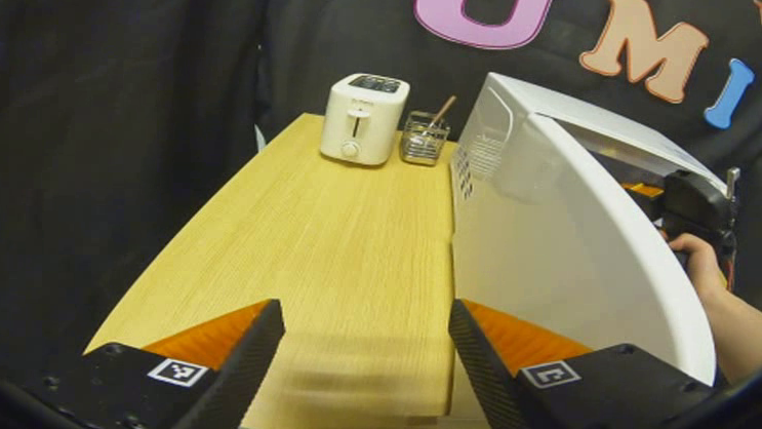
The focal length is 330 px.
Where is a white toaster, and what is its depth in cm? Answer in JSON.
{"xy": [367, 96], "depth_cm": 50.4}
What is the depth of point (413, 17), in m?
0.616
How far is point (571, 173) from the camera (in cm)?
21.2
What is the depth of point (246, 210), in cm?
41.4
